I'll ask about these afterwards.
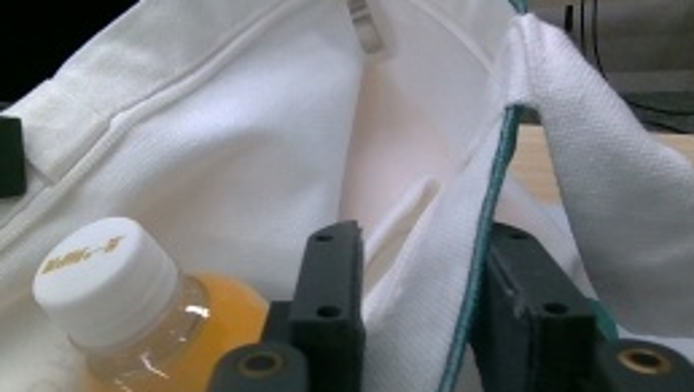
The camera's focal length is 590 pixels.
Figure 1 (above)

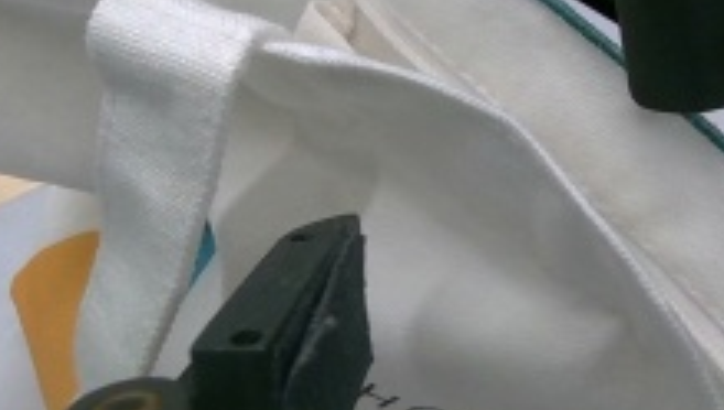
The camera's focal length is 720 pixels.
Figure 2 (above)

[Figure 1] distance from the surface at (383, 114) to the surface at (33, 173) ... 116 mm.
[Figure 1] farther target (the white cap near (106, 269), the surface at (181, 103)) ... The surface at (181, 103).
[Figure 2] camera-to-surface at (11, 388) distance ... 301 mm.
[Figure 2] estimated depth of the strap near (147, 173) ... 103 mm.
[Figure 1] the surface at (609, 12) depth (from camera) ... 1757 mm.
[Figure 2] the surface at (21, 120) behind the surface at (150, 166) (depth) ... 106 mm.
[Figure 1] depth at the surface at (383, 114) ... 212 mm.
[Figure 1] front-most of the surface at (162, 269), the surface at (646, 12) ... The surface at (162, 269).
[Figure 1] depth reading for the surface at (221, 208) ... 205 mm.
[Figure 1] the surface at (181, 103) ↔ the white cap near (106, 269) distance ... 79 mm.
